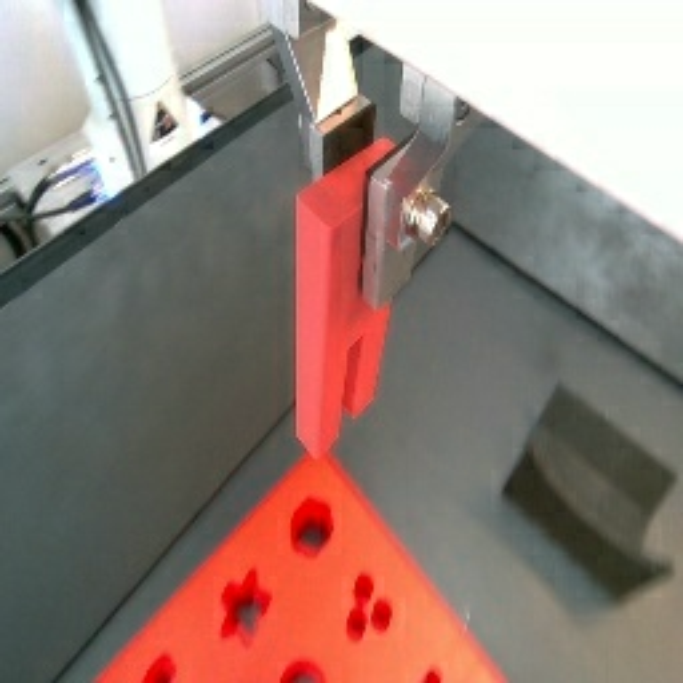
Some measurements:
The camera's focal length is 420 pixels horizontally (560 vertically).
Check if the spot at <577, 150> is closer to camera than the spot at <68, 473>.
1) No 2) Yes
2
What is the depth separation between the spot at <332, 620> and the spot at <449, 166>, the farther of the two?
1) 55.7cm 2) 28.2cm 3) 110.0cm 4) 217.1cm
2
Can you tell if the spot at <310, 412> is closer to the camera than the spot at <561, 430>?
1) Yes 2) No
1
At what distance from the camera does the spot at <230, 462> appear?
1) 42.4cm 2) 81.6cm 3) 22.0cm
1
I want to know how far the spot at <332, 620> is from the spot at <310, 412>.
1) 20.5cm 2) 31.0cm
1
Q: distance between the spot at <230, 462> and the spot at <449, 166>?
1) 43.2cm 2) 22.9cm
1
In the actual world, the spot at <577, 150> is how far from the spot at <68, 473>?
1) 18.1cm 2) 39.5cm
2
